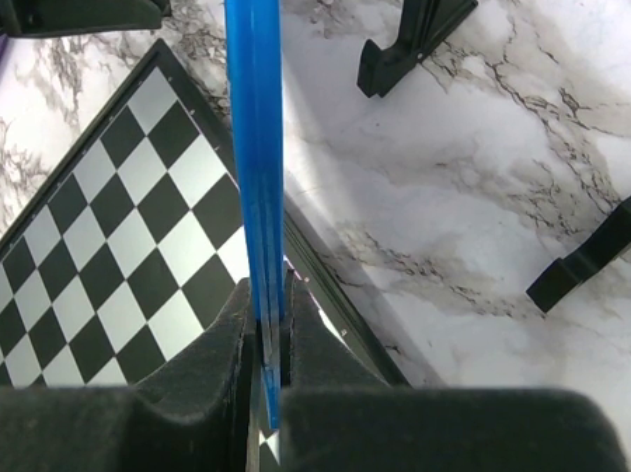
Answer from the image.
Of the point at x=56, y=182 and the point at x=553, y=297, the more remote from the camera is the point at x=56, y=182.
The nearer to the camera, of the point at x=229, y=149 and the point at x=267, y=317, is the point at x=267, y=317.
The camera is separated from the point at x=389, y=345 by 29.9cm.
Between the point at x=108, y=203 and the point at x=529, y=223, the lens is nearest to the point at x=529, y=223.
